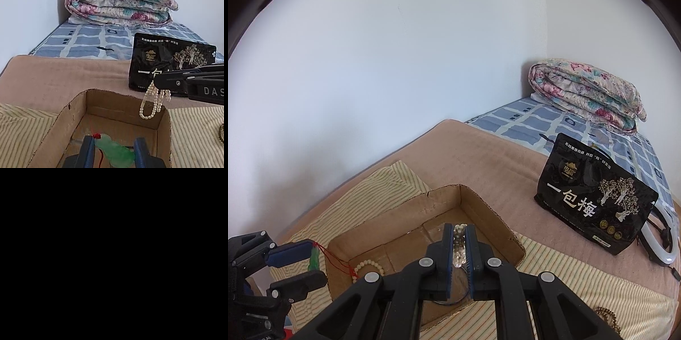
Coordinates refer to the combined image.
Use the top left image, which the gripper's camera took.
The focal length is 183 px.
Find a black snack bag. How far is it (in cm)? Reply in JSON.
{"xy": [171, 54], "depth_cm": 44.9}
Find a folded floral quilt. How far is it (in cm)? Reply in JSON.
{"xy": [121, 1], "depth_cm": 105.4}
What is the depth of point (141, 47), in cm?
44.6
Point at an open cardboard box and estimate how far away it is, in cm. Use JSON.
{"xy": [164, 137], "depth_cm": 29.2}
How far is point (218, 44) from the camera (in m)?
1.690
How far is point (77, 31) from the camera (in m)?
0.971
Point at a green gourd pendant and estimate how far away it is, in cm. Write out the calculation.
Position in the image: (117, 153)
Opposite edges: (109, 161), (119, 143)
Size in the image = sqrt((119 - 109)^2 + (161 - 143)^2) = 21 px
True size ≈ 1.4 cm
Distance = focal length * true size / size in the image = 183 * 1.4 / 21 = 12.2 cm
